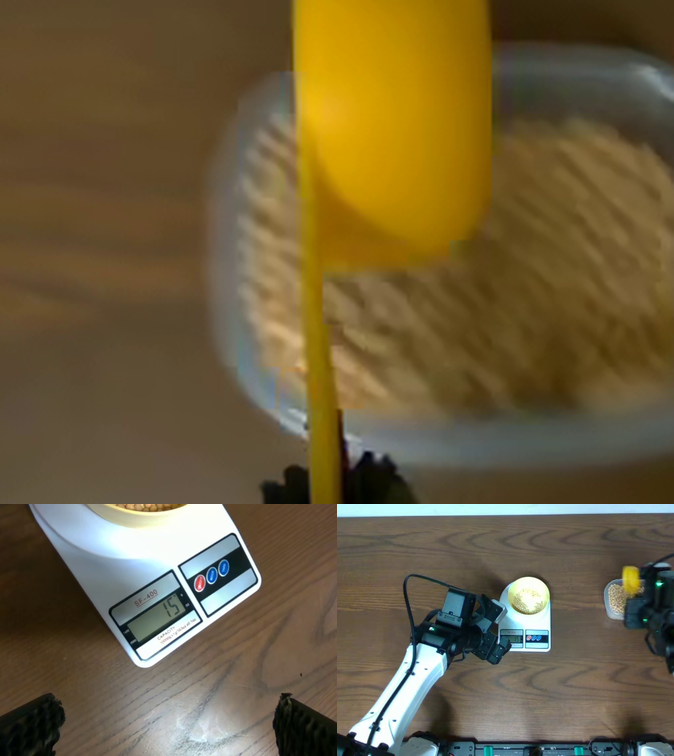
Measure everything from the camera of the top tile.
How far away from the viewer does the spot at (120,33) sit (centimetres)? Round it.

Somewhere near 35 centimetres.

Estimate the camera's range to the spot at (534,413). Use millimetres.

246 millimetres.

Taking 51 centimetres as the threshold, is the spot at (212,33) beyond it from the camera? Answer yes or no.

No

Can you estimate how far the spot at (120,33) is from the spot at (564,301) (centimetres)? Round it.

They're about 20 centimetres apart.

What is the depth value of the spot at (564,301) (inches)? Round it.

About 11 inches.

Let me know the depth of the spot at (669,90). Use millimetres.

Maybe 266 millimetres.

